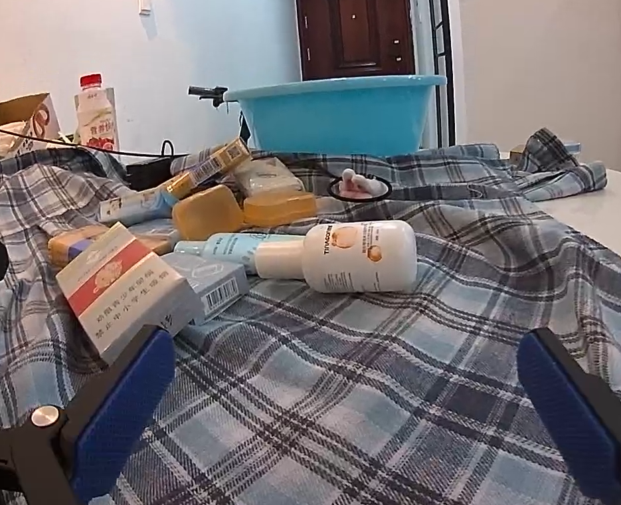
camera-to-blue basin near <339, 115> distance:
42.2cm.
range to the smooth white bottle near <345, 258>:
21.0cm.
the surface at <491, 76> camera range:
141.3cm.
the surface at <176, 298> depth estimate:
18.0cm.
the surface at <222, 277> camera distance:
22.4cm.
